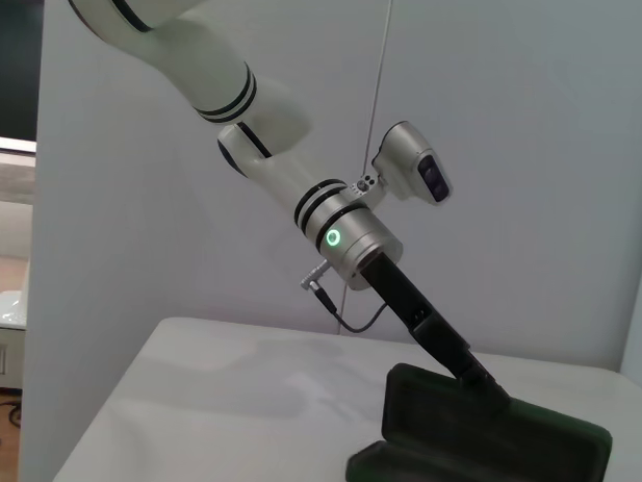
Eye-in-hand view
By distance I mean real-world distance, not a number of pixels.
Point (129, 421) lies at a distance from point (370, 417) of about 0.212 m.
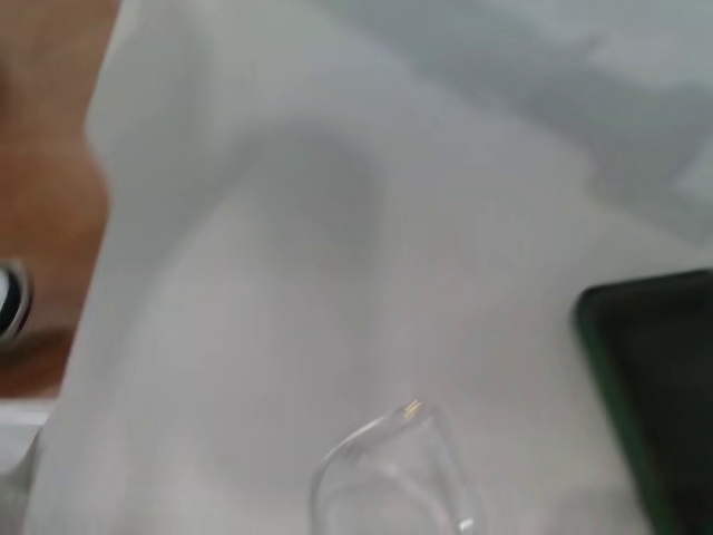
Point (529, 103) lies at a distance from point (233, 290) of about 0.172 m.
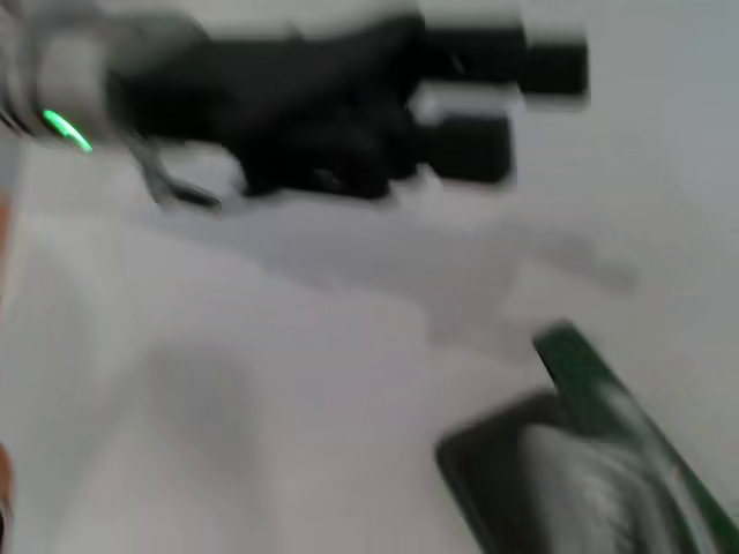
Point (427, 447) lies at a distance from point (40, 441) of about 0.190 m.
